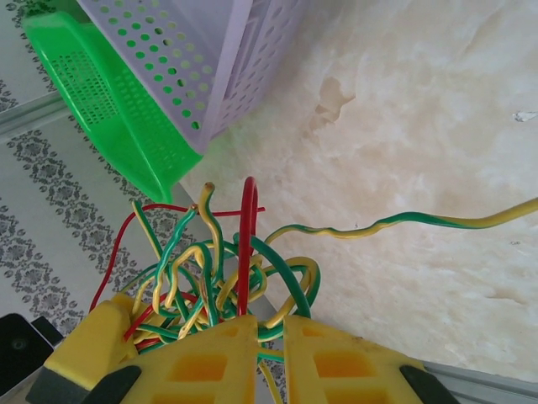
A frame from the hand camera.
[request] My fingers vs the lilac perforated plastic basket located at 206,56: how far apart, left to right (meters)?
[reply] Best guess: 0.062 meters to the left.
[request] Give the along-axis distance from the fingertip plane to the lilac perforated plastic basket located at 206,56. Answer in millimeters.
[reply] Looks like 294 millimeters.
